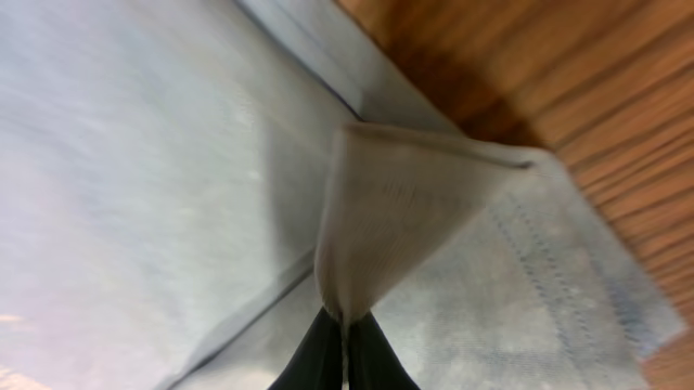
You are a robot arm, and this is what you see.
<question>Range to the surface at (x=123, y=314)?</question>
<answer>Maybe 14.7 centimeters.</answer>
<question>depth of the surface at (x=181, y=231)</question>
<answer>I'd say 12.2 centimeters.</answer>
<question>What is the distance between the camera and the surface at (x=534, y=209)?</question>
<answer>Around 10.3 centimeters.</answer>
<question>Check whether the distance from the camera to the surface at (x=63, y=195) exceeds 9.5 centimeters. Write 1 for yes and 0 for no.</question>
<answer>1</answer>
